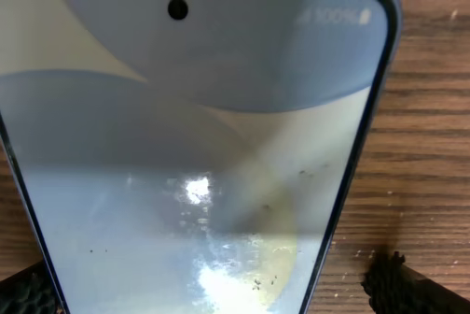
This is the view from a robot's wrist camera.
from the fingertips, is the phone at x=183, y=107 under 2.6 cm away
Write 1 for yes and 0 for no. 0
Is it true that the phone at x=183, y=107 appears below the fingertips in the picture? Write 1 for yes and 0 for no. 0
